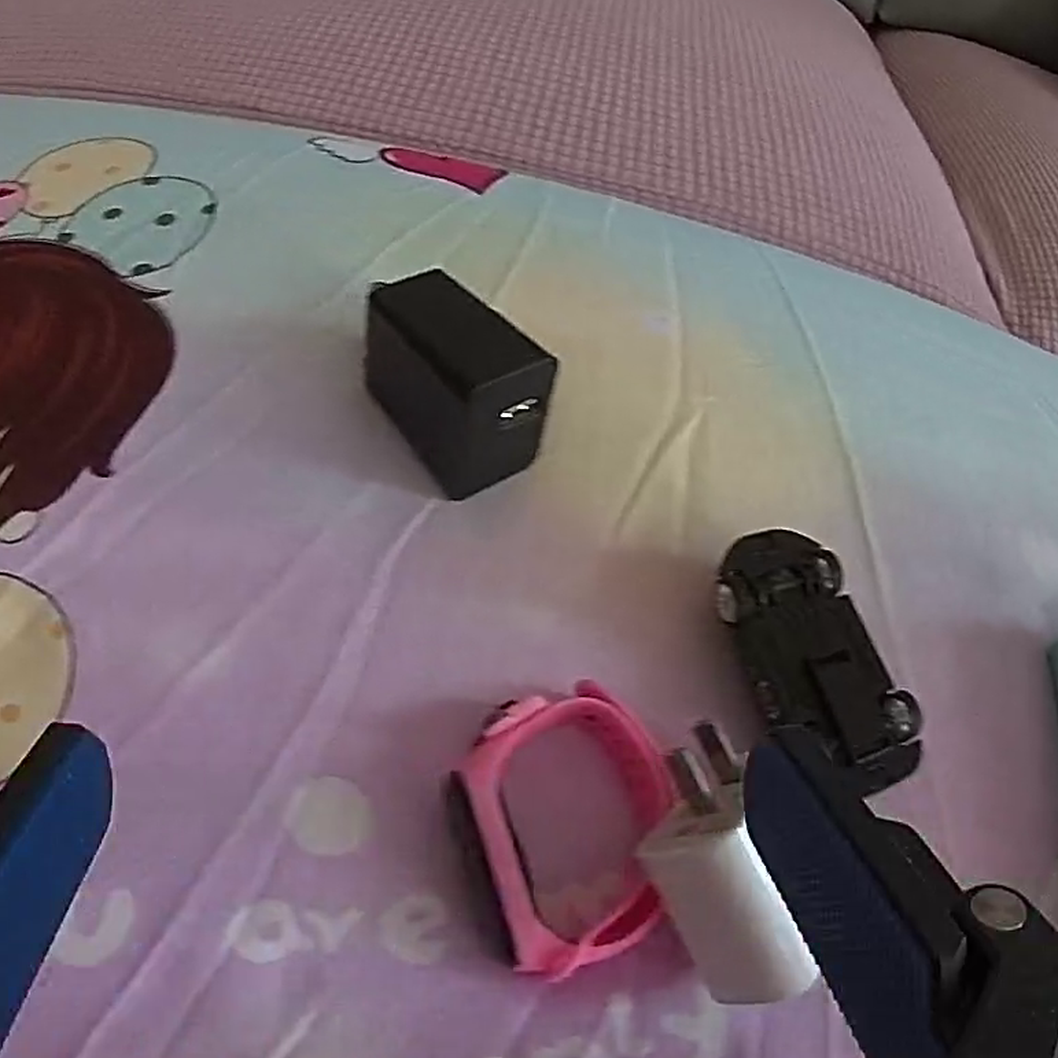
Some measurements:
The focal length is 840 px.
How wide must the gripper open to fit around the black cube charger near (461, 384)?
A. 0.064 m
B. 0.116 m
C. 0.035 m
A
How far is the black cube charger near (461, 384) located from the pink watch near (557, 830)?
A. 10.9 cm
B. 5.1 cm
A
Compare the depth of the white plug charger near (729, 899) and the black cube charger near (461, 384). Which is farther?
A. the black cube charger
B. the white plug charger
A
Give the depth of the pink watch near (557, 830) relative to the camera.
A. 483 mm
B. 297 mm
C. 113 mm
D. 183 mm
D
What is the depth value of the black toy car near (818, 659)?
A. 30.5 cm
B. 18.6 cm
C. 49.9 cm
B
